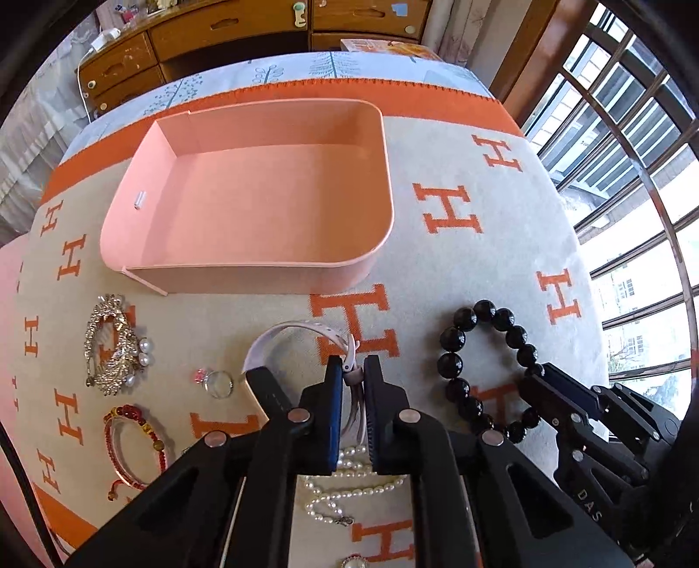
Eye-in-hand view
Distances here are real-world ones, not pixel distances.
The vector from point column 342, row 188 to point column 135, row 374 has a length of 20 cm.
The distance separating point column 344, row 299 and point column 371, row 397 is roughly 8 cm.
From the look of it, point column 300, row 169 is 18 cm from the camera.
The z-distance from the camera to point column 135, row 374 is 14 cm.
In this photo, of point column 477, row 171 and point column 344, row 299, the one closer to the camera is point column 344, row 299.
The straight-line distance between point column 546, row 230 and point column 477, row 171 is 8 cm.
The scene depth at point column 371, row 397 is 9 cm.
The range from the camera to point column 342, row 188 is 18 cm.
